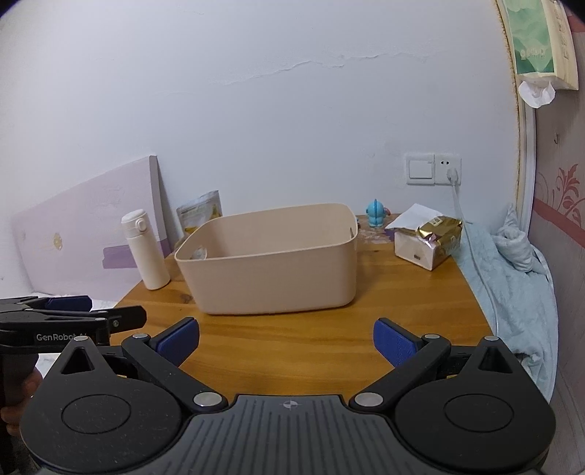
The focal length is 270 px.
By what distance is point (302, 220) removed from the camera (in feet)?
1.818

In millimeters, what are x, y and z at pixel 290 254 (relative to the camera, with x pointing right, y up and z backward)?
(0, 4, -367)

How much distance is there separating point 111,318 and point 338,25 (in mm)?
806

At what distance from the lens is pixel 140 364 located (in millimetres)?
68

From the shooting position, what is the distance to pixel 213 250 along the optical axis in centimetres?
56.8

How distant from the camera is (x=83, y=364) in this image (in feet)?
0.225

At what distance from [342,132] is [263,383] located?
0.644 m

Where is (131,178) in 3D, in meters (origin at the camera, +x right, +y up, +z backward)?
(-0.562, 0.279, -0.820)

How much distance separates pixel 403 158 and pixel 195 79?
0.663m

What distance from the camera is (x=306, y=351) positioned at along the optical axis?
0.358 m

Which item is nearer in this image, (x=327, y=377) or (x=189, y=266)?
(x=327, y=377)

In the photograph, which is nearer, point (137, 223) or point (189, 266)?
point (189, 266)

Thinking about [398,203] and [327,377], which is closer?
[327,377]

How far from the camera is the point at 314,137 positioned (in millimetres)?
706

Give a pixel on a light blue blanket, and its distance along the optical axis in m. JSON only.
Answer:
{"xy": [512, 278], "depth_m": 0.450}

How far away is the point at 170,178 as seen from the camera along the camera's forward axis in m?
0.848

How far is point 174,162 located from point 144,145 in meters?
0.150

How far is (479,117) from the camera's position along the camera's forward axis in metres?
0.561
